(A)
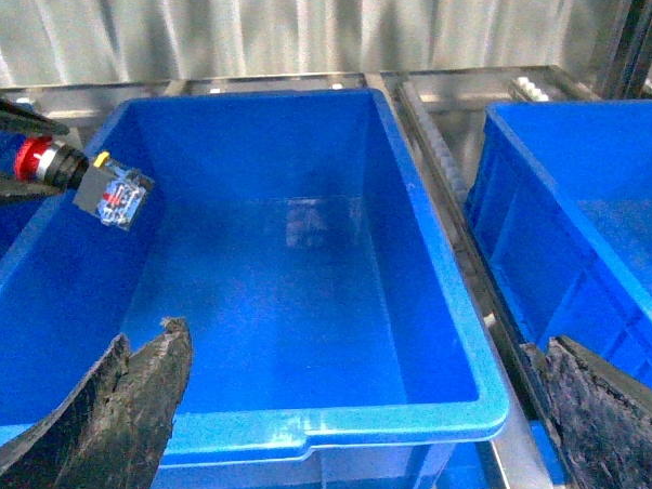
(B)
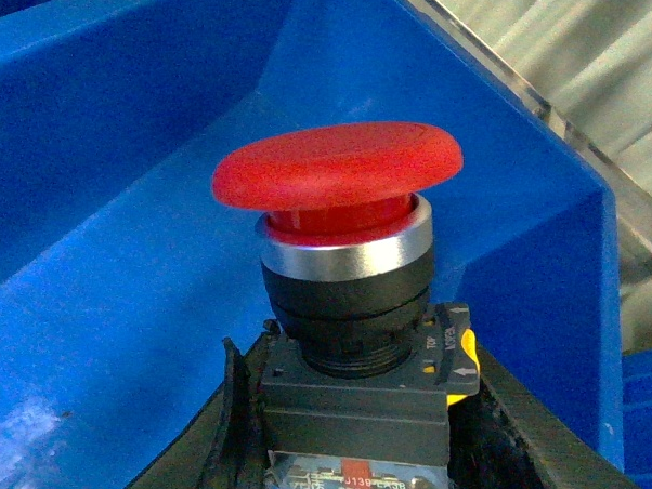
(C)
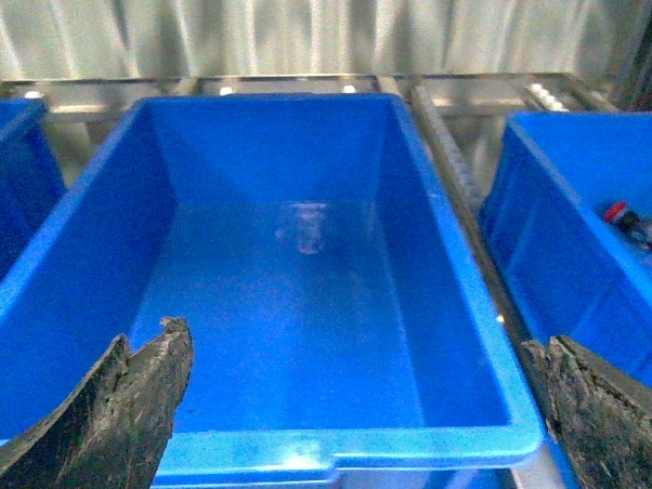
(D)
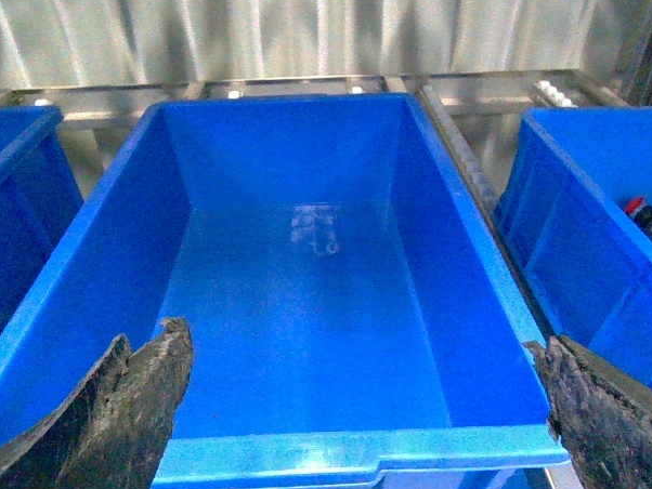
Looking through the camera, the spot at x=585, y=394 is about 3 in away.
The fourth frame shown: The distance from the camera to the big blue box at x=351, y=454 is 9 in.
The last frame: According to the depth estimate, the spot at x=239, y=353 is 19 in from the camera.
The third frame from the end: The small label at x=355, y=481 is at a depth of 3 in.
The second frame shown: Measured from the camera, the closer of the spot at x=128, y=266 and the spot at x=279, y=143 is the spot at x=279, y=143.
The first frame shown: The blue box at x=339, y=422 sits 9 in from the camera.
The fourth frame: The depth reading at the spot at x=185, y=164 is 26 in.
